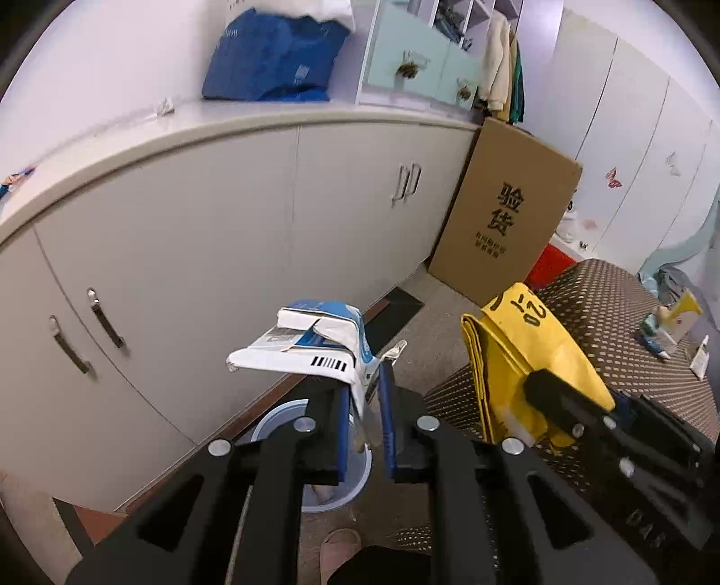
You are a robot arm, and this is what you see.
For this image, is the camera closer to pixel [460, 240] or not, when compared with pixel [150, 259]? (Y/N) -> N.
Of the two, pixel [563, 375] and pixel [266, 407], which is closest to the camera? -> Pixel [563, 375] is closer to the camera.
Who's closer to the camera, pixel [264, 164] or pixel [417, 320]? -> Closer: pixel [264, 164]
